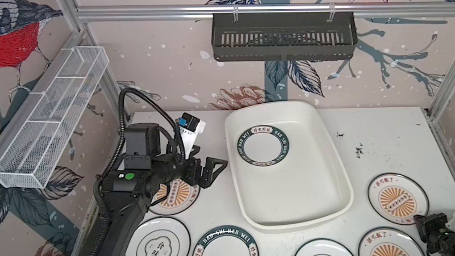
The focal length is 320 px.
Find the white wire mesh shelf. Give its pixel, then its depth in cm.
(30, 161), 70.9 cm
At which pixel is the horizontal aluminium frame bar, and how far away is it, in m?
(80, 9), 0.942 m
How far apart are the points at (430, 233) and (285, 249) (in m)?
0.382
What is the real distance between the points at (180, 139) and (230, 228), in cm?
37.7
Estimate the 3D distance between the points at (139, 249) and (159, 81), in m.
0.581
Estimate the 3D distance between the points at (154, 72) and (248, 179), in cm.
50.2
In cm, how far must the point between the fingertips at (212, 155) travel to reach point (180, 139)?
14.4
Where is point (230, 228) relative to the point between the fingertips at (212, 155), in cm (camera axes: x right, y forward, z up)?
2.9, 13.8, -21.4
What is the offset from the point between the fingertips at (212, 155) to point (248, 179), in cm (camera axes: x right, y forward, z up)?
7.5, 25.7, -8.9
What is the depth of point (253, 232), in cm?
91.8
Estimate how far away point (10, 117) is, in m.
0.723
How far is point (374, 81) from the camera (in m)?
1.169
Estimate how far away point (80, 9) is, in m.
0.942
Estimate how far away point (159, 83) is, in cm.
117.2
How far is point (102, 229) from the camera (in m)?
0.483
